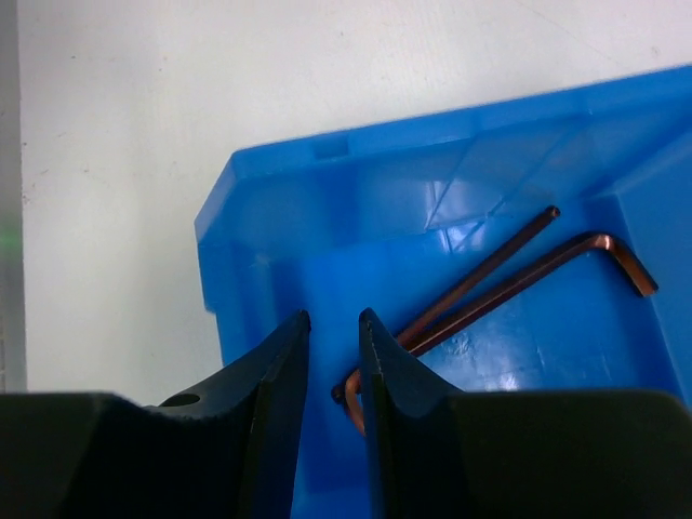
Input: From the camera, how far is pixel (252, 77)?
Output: The depth is 270 millimeters.
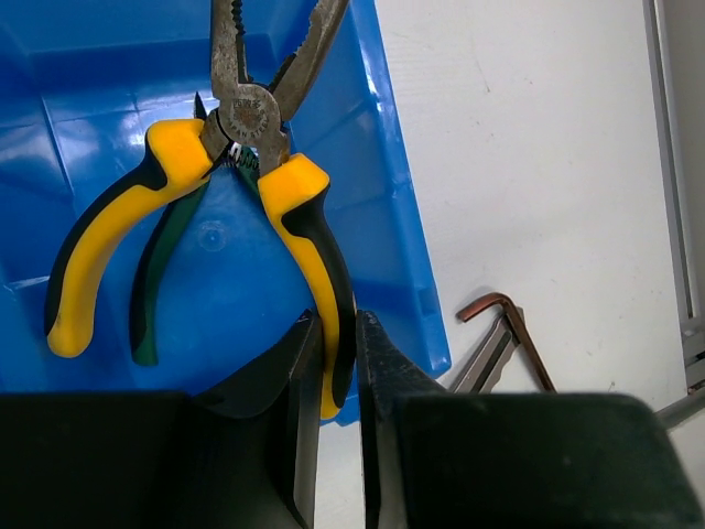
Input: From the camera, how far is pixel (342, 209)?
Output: The depth is 221 millimeters.
